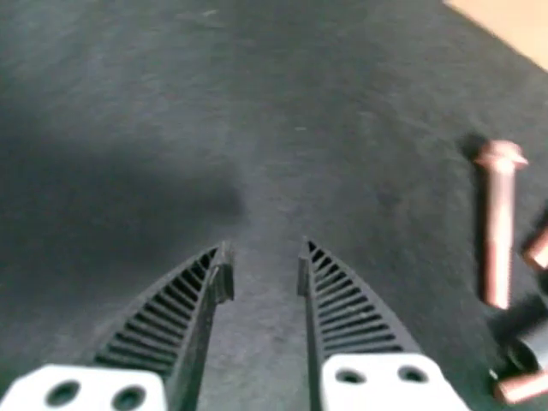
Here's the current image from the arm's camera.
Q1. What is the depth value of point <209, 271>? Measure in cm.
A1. 11.1 cm

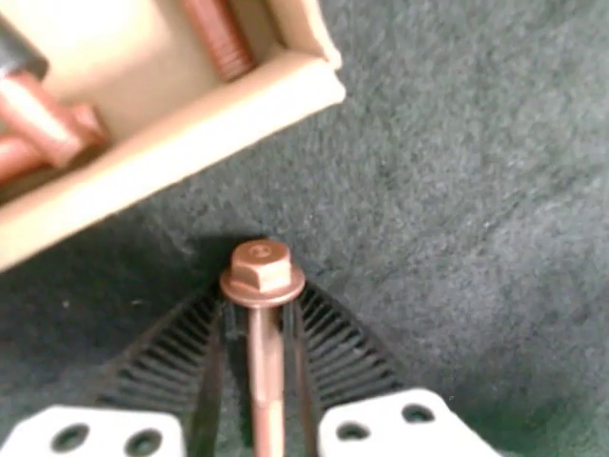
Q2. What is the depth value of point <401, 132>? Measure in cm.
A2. 11.6 cm

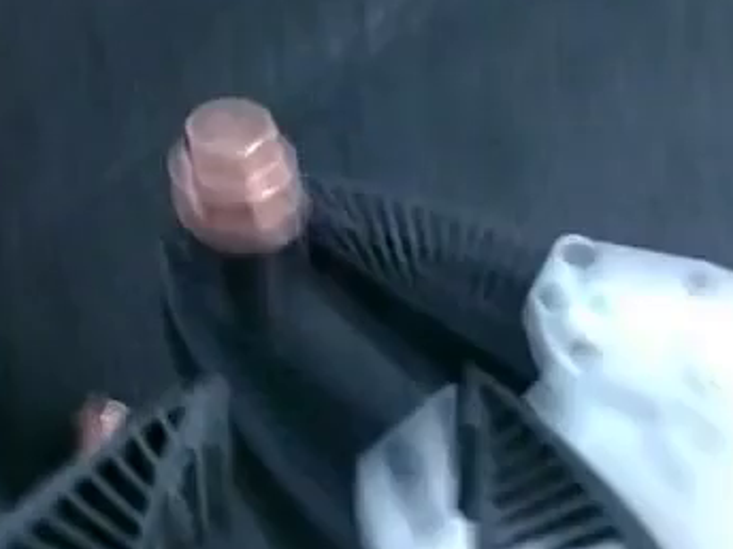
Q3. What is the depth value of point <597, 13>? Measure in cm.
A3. 34.3 cm

